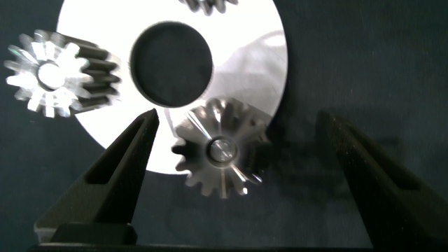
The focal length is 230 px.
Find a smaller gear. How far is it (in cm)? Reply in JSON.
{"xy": [63, 78], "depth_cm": 10.6}
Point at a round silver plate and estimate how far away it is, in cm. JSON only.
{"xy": [243, 34], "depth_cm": 13.1}
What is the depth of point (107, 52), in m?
0.130
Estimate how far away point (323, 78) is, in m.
0.143
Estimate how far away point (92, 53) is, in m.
0.115
